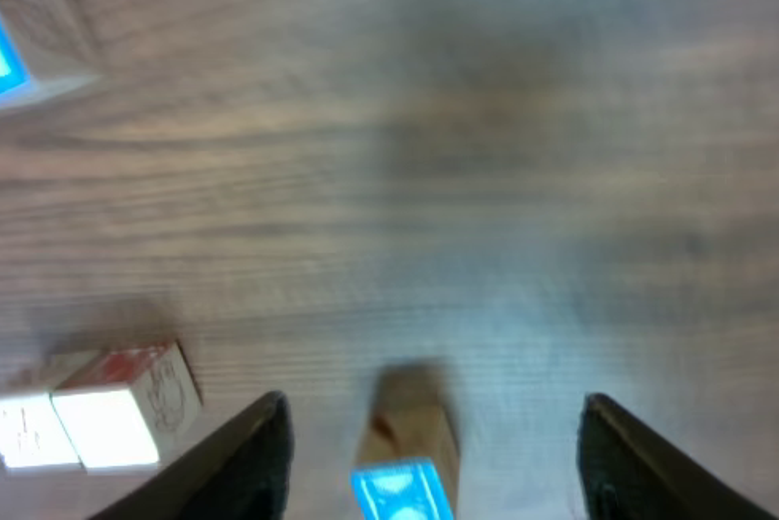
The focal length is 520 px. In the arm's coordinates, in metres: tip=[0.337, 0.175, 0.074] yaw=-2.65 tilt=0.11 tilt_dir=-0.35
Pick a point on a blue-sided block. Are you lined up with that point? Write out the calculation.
Blue-sided block: at (399, 490)
Spot straight below the gripper: (451, 254)
Offset right in the image: about -0.014 m
Offset up in the image: about -0.070 m
Image right, in the arm's axes = (cos(yaw), sin(yaw)) = (cos(-2.65), sin(-2.65)) = (-0.882, -0.472)
Image up, in the arm's axes = (-sin(yaw), cos(yaw)) = (0.472, -0.882)
Move = offset right * image right + offset up * image up = -0.014 * (-0.882, -0.472) + (-0.070) * (0.472, -0.882) = (-0.021, 0.068) m
Goal = tip + move = (0.337, 0.175) + (-0.021, 0.068) = (0.316, 0.243) m
Distance to move = sqrt((-0.021)^2 + 0.068^2) = 0.071 m
Lined up (within 0.02 m)? 0.071 >= 0.02, so no
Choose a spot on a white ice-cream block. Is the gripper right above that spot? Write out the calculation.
White ice-cream block: at (127, 403)
Spot straight below the gripper: (451, 254)
Offset right in the image: about -0.105 m
Offset up in the image: about -0.047 m
Image right, in the arm's axes = (cos(yaw), sin(yaw)) = (cos(-2.65), sin(-2.65)) = (-0.882, -0.472)
Image up, in the arm's axes = (-sin(yaw), cos(yaw)) = (0.472, -0.882)
Move = offset right * image right + offset up * image up = -0.105 * (-0.882, -0.472) + (-0.047) * (0.472, -0.882) = (0.070, 0.091) m
Goal = tip + move = (0.337, 0.175) + (0.070, 0.091) = (0.407, 0.266) m
Distance to move = sqrt(0.070^2 + 0.091^2) = 0.115 m
Lined up (within 0.02 m)? 0.115 >= 0.02, so no
